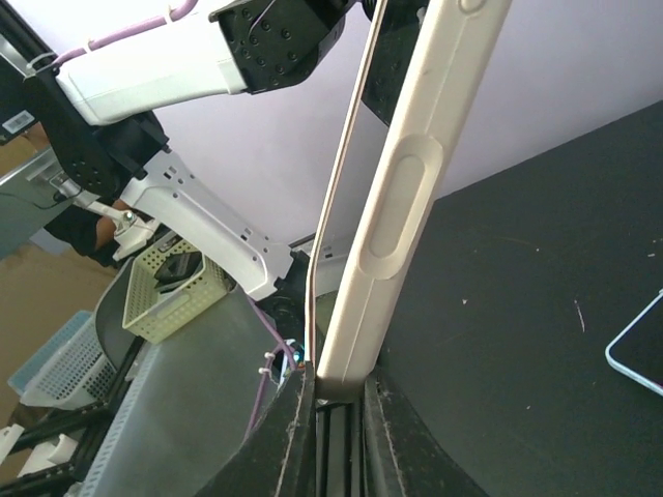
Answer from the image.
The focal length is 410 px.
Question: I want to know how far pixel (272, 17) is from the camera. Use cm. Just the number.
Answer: 25.0

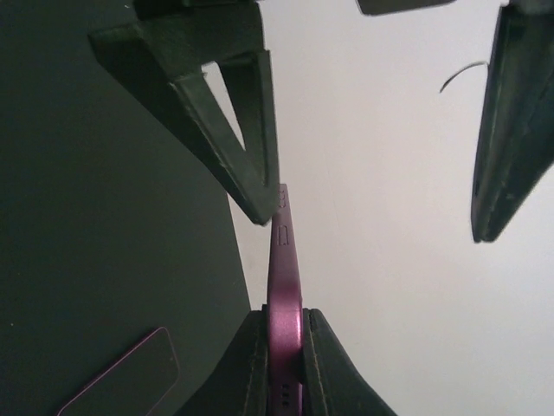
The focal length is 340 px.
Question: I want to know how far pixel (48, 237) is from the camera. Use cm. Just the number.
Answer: 29.7

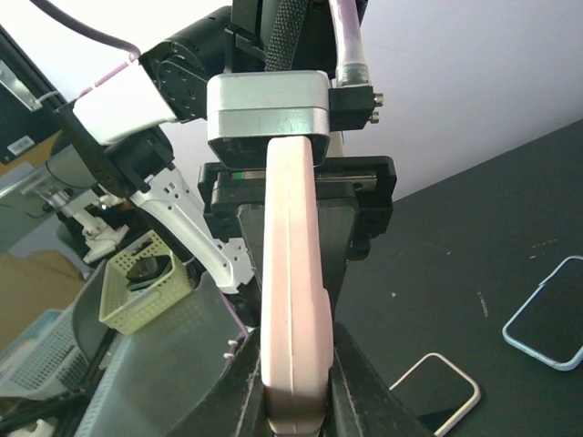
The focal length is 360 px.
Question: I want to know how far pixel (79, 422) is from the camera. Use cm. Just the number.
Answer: 70.1

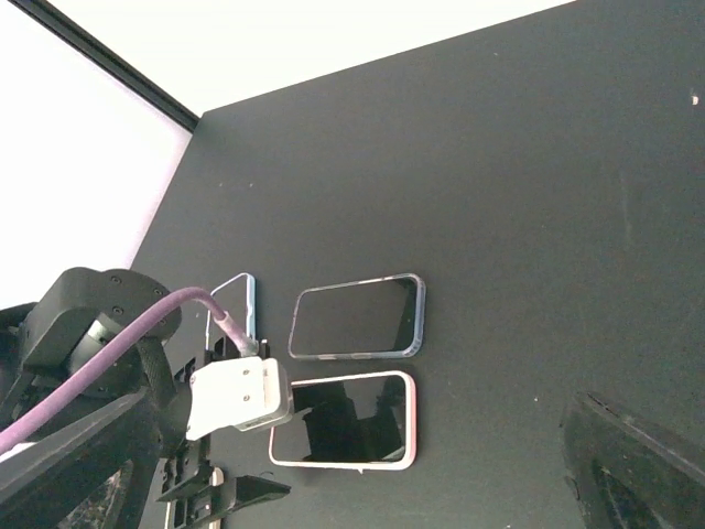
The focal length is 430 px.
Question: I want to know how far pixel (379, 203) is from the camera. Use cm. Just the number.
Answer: 46.6

